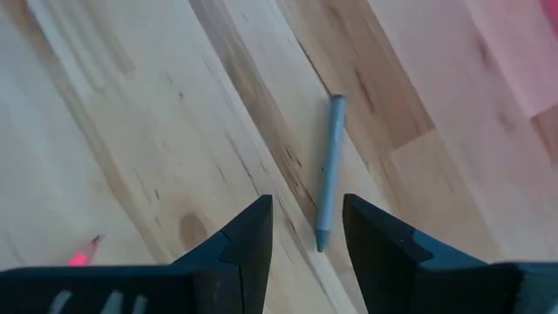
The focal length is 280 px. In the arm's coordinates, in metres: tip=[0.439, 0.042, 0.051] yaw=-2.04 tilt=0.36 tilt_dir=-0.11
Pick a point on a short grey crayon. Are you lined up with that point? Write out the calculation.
Short grey crayon: pixel (327, 170)
Going straight down, the gripper lands at: (315, 188)
Gap right in the image: about 0.006 m
Gap up in the image: about 0.010 m
Image right, in the arm's axes = (cos(yaw), sin(yaw)) = (cos(-2.04), sin(-2.04)) = (-0.452, -0.892)
Image up, in the arm's axes = (-sin(yaw), cos(yaw)) = (0.892, -0.452)
Move = gap right * image right + gap up * image up = 0.006 * (-0.452, -0.892) + 0.010 * (0.892, -0.452) = (0.006, -0.010) m
New position = tip + move = (0.439, 0.042) + (0.006, -0.010) = (0.445, 0.032) m
Distance to move = sqrt(0.006^2 + (-0.010)^2) = 0.012 m
Lined up (within 0.02 m)? 0.012 < 0.02, so yes
